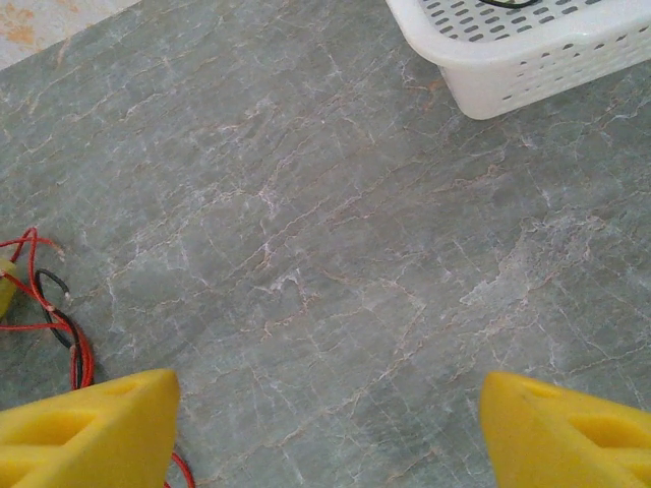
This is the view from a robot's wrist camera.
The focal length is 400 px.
1. What's the distance to pixel 283,368 from the camera position?
25.9 centimetres
2. Compute the norm of the vector from pixel 434,75 to pixel 326,95.
8.6 centimetres
3. I want to know how far pixel 90,343 is from the camera.
30.6 centimetres
4. What depth would a depth sensor at the camera report for pixel 434,75?
30.0 centimetres
